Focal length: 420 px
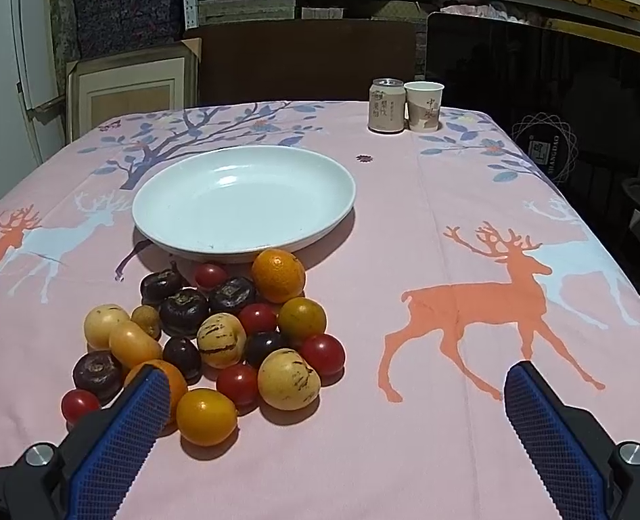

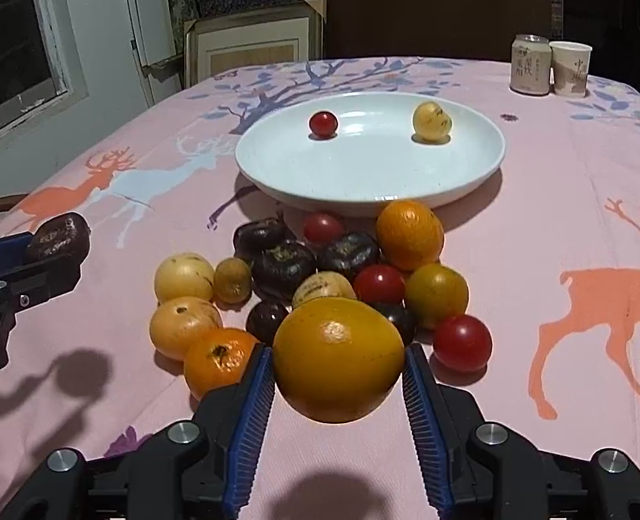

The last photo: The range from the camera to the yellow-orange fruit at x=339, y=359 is 10.9 centimetres.
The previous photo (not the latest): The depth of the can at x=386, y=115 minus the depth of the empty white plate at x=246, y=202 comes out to 19.3 centimetres.
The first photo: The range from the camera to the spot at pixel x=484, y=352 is 30.6 centimetres.
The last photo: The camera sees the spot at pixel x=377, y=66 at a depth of 71.7 centimetres.
